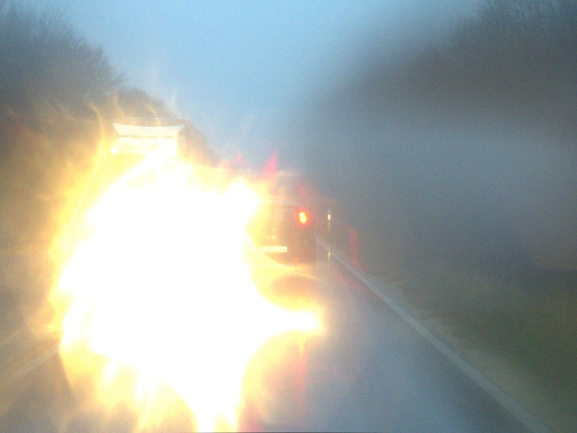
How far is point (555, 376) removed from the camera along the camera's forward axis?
408 inches

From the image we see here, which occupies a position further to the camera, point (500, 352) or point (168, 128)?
point (168, 128)

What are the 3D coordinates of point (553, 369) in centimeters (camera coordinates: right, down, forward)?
(232, 133, 1086)

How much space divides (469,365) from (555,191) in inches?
849

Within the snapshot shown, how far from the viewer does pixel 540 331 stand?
13573 mm

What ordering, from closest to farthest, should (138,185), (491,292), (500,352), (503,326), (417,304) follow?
(500,352) → (503,326) → (417,304) → (491,292) → (138,185)

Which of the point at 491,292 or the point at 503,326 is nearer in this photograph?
the point at 503,326

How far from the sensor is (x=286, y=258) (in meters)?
23.2

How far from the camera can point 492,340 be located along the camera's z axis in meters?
12.7

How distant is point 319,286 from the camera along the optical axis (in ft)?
76.1

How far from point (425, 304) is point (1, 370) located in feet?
27.1

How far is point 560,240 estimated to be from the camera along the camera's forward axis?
102ft

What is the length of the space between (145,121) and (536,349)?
3230cm

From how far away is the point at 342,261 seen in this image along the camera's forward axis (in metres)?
23.1

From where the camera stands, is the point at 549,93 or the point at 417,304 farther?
the point at 549,93

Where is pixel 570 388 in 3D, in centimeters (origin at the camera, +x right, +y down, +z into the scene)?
(227, 138, 995)

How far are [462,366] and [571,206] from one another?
54.8 feet

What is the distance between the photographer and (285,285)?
23.2 meters

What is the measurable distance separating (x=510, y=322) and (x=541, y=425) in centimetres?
593

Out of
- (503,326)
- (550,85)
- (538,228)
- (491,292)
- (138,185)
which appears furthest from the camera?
(138,185)

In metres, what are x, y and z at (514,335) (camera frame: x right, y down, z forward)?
(2.43, 1.27, 13.31)

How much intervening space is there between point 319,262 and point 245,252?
1414mm

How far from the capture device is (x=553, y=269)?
3110 centimetres
